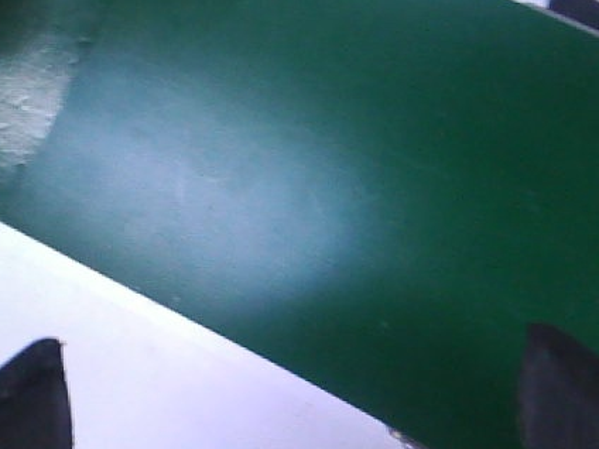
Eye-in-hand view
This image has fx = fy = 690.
**Question:** Between point 358,398 and point 588,429, what's the distance? [m] Format: JSON
**Answer:** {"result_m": 0.139}

**Question:** Can you tell how far point 457,394 is from the camera? [m] Format: JSON
**Answer:** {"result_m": 0.228}

**Question:** I need to know which is nearer the camera, point 62,181 or point 588,429. Format: JSON
**Answer:** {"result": "point 588,429"}

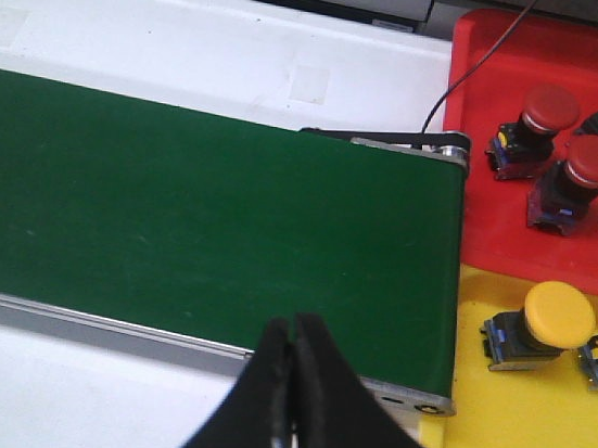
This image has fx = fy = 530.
**Question:** Between point 453,230 and point 430,407, what's the distance? [m] Format: JSON
**Answer:** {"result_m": 0.105}

**Question:** Can you tell how far point 55,347 is from the camera? [m] Format: JSON
**Answer:** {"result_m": 0.347}

